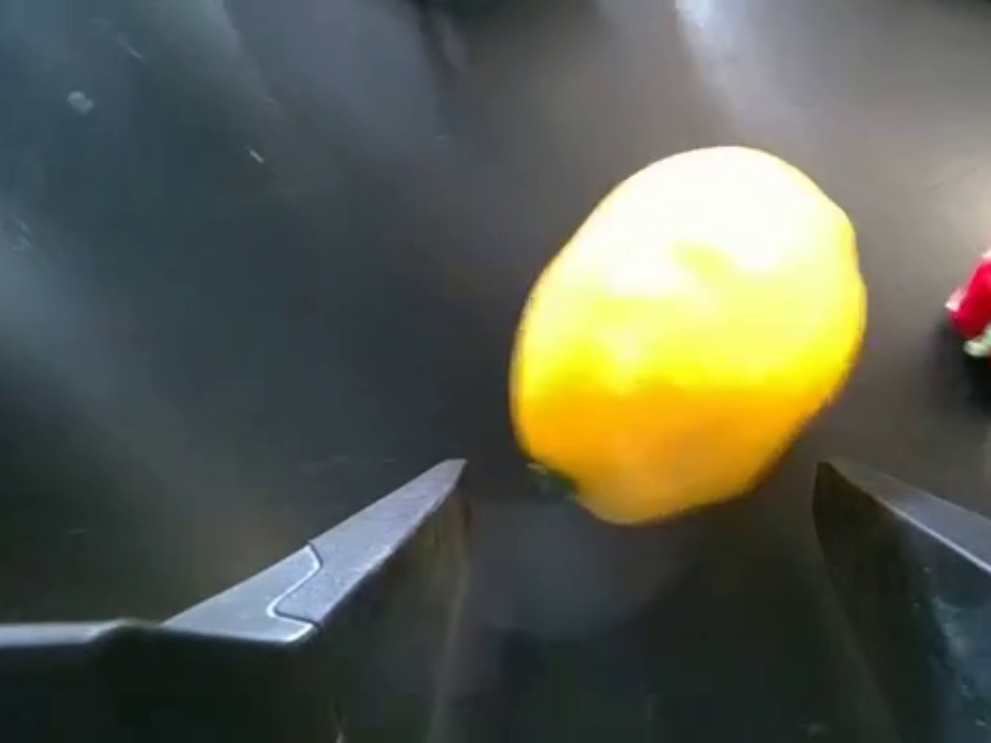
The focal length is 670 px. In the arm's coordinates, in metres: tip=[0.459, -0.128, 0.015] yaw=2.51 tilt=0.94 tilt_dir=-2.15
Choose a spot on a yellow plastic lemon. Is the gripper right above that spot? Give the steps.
Yellow plastic lemon: at (692, 320)
Spot straight below the gripper: (658, 488)
Gap right in the image: about 0.005 m
Gap up in the image: about 0.011 m
Image right, in the arm's axes = (cos(yaw), sin(yaw)) = (cos(2.51), sin(2.51)) = (-0.807, 0.590)
Image up, in the arm's axes = (-sin(yaw), cos(yaw)) = (-0.590, -0.807)
Move = gap right * image right + gap up * image up = 0.005 * (-0.807, 0.590) + 0.011 * (-0.590, -0.807) = (-0.011, -0.006) m
New position = tip + move = (0.459, -0.128) + (-0.011, -0.006) = (0.448, -0.134) m
Distance to move = sqrt((-0.011)^2 + (-0.006)^2) = 0.013 m
Lined up (within 0.02 m)? 0.013 < 0.02, so yes
